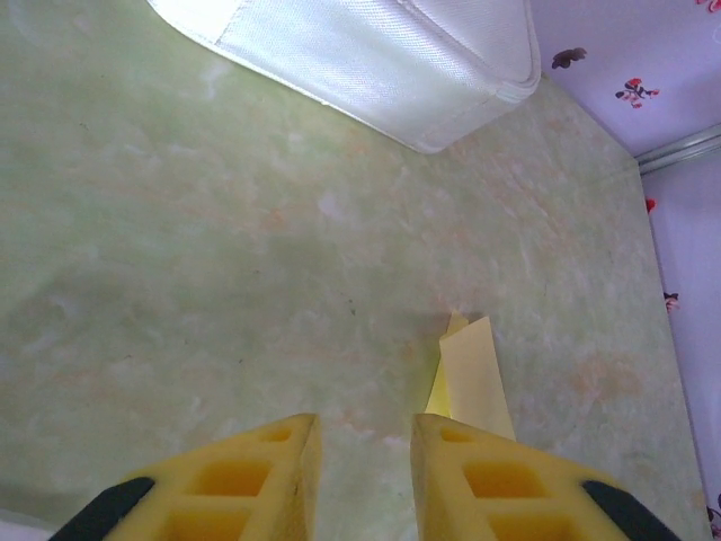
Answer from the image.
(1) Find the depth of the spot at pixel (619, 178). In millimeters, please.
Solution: Roughly 668 mm.
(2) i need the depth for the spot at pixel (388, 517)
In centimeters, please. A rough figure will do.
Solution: It's about 25 cm away.
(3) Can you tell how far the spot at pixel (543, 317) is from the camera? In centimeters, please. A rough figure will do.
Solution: It's 42 cm away.
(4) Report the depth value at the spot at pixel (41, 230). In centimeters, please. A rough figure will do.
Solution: Its depth is about 18 cm.
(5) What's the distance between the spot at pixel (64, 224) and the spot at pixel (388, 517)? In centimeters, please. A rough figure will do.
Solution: About 22 cm, straight-line.
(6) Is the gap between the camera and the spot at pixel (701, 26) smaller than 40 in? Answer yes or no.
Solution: yes
